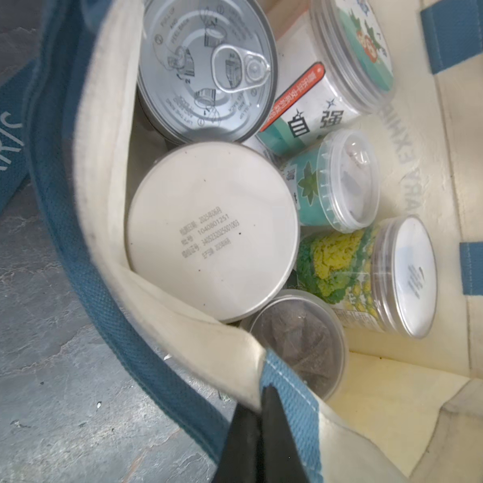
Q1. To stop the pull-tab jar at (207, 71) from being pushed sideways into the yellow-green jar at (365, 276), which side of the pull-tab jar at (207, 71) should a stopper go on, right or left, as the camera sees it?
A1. right

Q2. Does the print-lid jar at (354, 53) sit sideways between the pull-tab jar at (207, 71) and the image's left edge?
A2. no

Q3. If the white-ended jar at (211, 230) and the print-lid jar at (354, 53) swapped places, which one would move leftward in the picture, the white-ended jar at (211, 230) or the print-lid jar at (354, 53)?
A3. the print-lid jar

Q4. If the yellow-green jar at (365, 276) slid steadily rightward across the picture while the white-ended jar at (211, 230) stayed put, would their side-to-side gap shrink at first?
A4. no

